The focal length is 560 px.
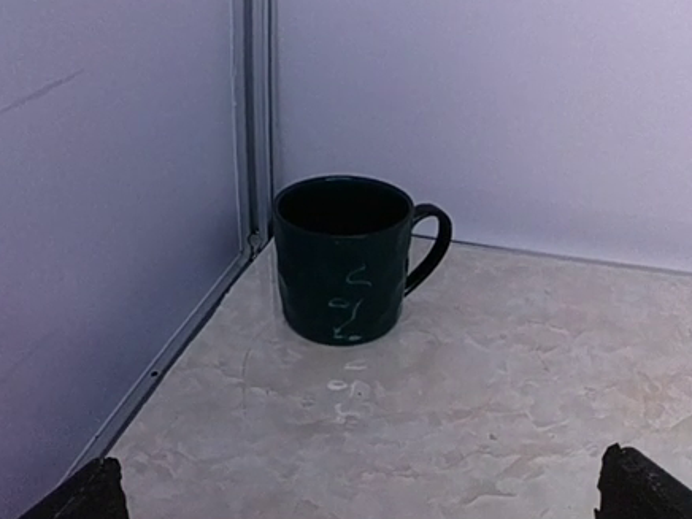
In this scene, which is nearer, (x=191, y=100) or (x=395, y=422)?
(x=395, y=422)

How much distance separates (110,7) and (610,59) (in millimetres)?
375

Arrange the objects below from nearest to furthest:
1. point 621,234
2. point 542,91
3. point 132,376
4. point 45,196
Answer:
point 45,196
point 132,376
point 542,91
point 621,234

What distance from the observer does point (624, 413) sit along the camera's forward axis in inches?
11.98

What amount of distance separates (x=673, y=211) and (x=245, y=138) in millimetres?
392

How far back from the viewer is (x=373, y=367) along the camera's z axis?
347mm

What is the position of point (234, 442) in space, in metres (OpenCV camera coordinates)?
(-0.060, 0.099, 0.290)

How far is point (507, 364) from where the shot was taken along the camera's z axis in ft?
1.144

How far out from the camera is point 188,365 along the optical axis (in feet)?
1.117

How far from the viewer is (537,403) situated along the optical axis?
31.6 centimetres

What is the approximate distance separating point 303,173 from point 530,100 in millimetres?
218

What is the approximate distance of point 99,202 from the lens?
1.026 feet

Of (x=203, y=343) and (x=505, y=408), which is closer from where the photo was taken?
(x=505, y=408)

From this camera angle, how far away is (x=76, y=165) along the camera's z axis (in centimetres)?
28.8

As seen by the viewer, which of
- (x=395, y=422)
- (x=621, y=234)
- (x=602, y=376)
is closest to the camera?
(x=395, y=422)

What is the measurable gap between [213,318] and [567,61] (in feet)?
1.118

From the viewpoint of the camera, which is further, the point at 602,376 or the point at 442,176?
the point at 442,176

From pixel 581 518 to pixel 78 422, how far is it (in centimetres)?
29.2

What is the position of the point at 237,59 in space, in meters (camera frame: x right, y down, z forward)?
(-0.093, -0.167, 0.447)

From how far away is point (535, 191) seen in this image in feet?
1.559

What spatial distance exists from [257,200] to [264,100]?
0.301 feet

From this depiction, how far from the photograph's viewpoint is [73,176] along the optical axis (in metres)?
0.286

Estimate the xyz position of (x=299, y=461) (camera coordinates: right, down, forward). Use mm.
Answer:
(-25, 106, 281)
